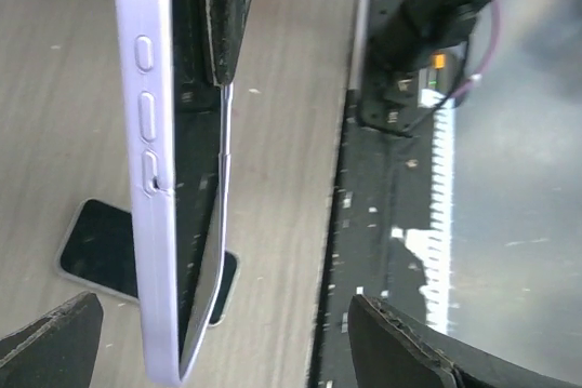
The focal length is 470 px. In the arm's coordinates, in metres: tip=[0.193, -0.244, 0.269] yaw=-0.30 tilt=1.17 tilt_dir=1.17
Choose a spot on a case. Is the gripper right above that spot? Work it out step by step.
Case: at (155, 201)
Going straight down, the gripper lands at: (213, 315)
Offset right in the image ≈ -0.027 m
Offset up in the image ≈ 0.020 m
Image right, in the arm's axes = (cos(yaw), sin(yaw)) = (cos(-0.30), sin(-0.30)) = (0.955, -0.296)
Image up, in the arm's axes = (-sin(yaw), cos(yaw)) = (0.296, 0.955)
Move = offset right × image right + offset up × image up = -0.027 × (0.955, -0.296) + 0.020 × (0.296, 0.955) = (-0.020, 0.027) m
New position = tip + move = (0.193, -0.244) + (-0.020, 0.027) = (0.173, -0.217) m
Length of the move = √((-0.020)² + 0.027²) = 0.034 m
Lined up (within 0.02 m)? 0.034 ≥ 0.02, so no
